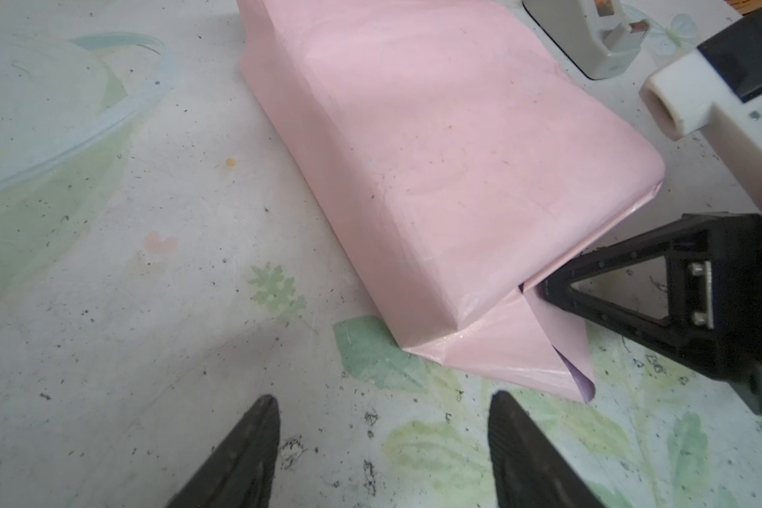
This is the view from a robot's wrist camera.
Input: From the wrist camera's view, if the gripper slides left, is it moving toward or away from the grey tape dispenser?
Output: away from
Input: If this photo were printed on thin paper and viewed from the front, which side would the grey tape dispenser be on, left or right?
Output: right
